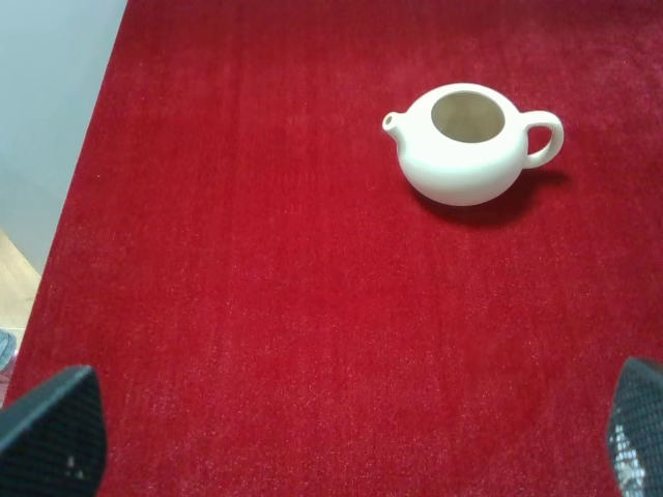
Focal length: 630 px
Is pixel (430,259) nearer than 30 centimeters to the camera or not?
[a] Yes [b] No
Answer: b
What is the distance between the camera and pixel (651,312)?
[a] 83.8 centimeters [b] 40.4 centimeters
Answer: b
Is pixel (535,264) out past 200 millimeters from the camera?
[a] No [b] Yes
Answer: b
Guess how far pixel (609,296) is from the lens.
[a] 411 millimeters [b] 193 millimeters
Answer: a
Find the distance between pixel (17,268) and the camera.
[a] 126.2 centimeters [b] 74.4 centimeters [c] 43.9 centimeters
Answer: a
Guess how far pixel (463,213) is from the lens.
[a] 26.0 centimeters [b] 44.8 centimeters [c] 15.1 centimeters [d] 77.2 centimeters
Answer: b
